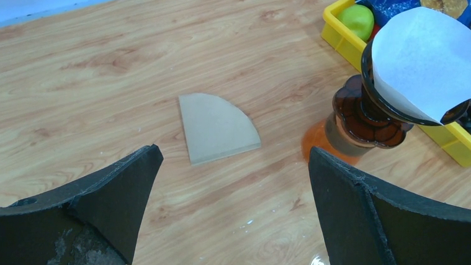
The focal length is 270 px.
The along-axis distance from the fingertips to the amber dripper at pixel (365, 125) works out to 108 millimeters.
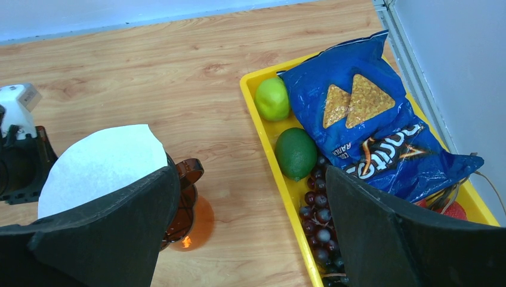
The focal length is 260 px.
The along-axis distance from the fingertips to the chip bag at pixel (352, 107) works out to 169 millimeters.
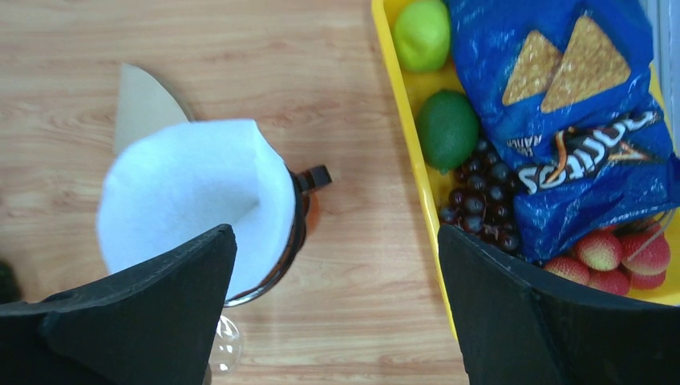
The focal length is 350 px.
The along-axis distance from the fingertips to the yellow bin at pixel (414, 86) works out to 264 millimeters.
